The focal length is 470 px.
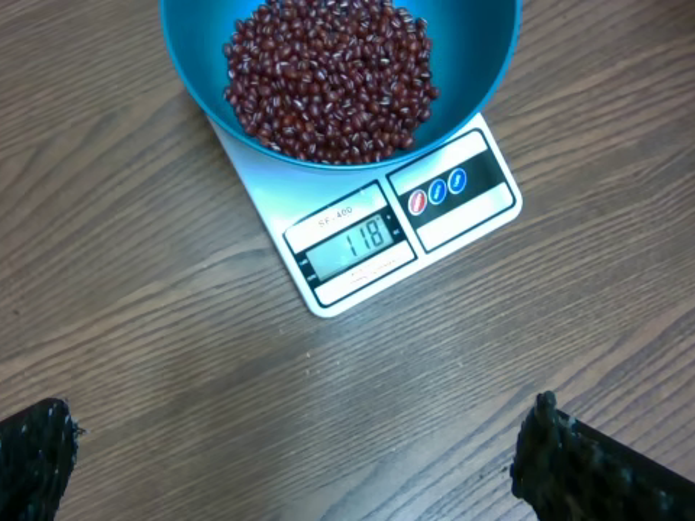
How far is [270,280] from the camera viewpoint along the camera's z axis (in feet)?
0.99

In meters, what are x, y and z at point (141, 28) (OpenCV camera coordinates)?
(-0.142, -0.160, 0.311)

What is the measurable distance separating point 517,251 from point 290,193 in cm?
15.5

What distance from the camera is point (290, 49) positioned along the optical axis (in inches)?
10.44

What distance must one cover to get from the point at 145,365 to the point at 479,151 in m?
0.25

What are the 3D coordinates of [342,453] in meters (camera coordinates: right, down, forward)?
(-0.004, 0.122, 0.297)

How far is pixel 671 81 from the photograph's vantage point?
1.127 feet

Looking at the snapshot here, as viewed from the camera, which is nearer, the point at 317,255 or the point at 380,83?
the point at 380,83

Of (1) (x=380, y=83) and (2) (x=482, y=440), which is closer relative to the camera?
(1) (x=380, y=83)

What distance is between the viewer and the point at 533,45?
13.25 inches

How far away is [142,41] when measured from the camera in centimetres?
31.0

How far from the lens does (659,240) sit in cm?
33.1

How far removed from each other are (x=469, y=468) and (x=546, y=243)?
15.4 cm

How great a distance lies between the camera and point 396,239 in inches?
11.66

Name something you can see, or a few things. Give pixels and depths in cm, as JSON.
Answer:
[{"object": "bowl", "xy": [484, 60], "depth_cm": 24.8}, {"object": "scale", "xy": [397, 233], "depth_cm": 29.6}]

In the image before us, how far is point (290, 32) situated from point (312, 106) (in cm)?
5.3

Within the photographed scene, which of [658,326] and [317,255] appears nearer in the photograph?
[317,255]

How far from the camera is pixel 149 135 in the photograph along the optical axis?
0.30 metres
